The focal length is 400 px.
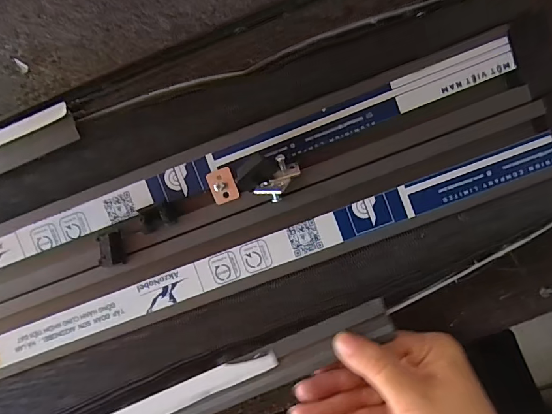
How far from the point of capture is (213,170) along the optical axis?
255mm

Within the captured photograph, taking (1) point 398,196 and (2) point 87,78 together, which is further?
(2) point 87,78

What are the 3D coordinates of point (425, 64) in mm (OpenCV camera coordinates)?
(91, -87, 245)

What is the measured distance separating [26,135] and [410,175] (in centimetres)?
24.6

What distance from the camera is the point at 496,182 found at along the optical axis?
24.5 centimetres

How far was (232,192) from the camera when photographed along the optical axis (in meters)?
0.255

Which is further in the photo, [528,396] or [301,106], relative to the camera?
[528,396]

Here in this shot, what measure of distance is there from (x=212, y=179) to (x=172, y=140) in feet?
0.123

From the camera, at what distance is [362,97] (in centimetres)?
24.8

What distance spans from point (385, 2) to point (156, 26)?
15.4 centimetres

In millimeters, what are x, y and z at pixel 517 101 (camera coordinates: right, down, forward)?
(147, -64, 244)

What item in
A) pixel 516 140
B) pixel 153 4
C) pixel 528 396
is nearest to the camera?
pixel 516 140

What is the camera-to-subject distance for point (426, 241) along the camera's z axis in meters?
0.250

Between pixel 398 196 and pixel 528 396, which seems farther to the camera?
pixel 528 396

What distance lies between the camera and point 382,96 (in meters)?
0.248

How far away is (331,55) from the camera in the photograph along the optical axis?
0.833 ft

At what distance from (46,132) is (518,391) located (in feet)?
1.580

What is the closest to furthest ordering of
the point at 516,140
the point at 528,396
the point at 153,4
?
the point at 516,140 → the point at 153,4 → the point at 528,396

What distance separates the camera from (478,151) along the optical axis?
0.812 feet

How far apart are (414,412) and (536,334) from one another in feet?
4.290

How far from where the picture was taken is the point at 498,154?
0.809 feet

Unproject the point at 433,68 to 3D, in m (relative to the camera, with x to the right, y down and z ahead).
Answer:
(0.096, -0.085, 0.245)

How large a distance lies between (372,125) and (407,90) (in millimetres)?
29
